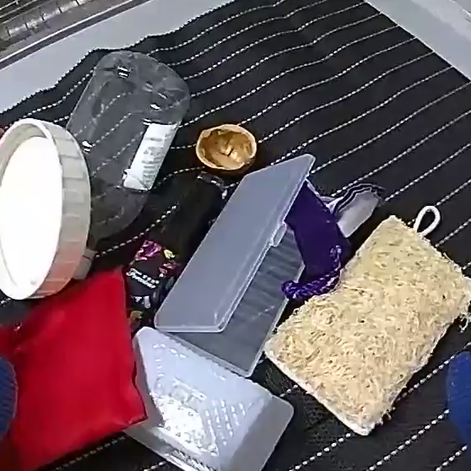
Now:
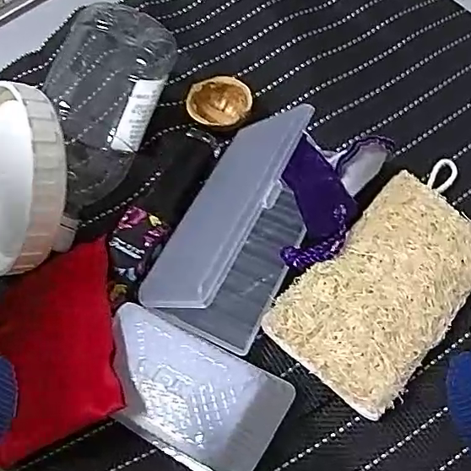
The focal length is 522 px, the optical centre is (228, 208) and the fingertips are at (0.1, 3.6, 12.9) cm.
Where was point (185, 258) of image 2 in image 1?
[199, 288]
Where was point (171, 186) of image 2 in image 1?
[183, 224]
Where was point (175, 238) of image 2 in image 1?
[188, 271]
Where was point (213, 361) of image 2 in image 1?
[225, 380]
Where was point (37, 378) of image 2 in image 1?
[58, 393]
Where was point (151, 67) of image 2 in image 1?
[164, 112]
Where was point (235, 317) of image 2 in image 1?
[243, 343]
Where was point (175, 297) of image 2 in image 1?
[190, 323]
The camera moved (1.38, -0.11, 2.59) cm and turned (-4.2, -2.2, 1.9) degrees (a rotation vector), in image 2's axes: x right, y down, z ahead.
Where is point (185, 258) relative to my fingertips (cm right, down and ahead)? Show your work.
In image 1: (199, 288)
Lens distortion: small
Without the rotation = (199, 288) rotated by (4.2, 2.2, -1.9) degrees = (221, 250)
Disparity in x = 221 - 185 = 36 px
Pixels from centre = 221 - 228 = -7 px
Depth = (focal length * move right - pixels from centre * move ahead) / disparity = (522 * 1.38 - (-7) * 2.59) / 36 = (720.36 - (-18.13)) / 36 = 738.49 / 36 = 20.5 cm
Right of the camera = (x - centre x) * depth / focal length = (185 - 228) * 20.5 / 522 = -1.7 cm
Down from the camera = (y - centre y) * depth / focal length = (258 - 208) * 20.5 / 522 = 2.0 cm
Offset = (right, down, depth) - fingertips = (-1.7, 2.0, 20.5) - (0.1, 3.6, 12.9) = (-1.8, -1.6, 7.6) cm
Between the fingers? no
